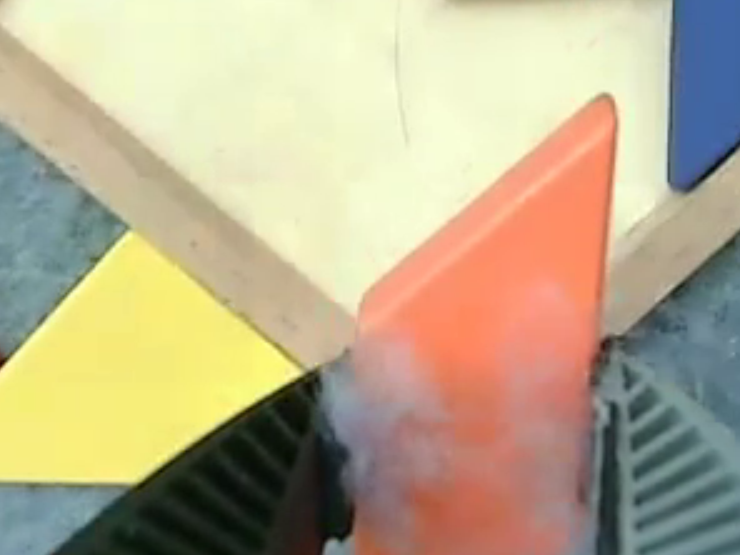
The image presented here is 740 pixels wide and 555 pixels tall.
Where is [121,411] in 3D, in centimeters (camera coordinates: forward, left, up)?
(19.5, 4.2, -2.3)

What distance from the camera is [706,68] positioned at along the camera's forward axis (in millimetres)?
158

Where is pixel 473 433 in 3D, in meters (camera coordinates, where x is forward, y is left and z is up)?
(0.127, -0.012, -0.017)

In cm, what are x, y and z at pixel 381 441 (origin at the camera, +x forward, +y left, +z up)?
(12.7, -0.1, -1.8)

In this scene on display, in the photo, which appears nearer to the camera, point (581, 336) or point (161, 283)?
point (581, 336)

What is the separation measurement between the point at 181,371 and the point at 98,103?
47mm

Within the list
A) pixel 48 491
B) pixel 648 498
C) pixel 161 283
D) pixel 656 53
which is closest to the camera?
pixel 648 498

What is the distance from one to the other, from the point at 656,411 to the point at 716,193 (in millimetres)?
63

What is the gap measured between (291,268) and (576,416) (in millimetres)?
69

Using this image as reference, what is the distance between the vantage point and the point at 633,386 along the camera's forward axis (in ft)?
0.396

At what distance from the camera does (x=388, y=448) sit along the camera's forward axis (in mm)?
127

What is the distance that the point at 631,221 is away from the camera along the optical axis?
0.172 m

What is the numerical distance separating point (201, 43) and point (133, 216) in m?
0.030

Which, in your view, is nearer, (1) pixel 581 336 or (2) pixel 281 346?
(1) pixel 581 336

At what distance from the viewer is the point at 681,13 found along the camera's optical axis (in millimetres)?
156

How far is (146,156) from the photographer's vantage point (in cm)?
17.7

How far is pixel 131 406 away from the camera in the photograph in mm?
194

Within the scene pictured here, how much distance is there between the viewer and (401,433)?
5.01 inches

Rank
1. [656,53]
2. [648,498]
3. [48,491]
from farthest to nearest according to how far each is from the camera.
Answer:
[48,491] → [656,53] → [648,498]

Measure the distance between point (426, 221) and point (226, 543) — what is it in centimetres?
8.3

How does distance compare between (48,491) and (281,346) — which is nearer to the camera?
(281,346)

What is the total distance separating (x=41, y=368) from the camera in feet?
0.632

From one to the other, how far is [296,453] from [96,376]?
0.082 metres
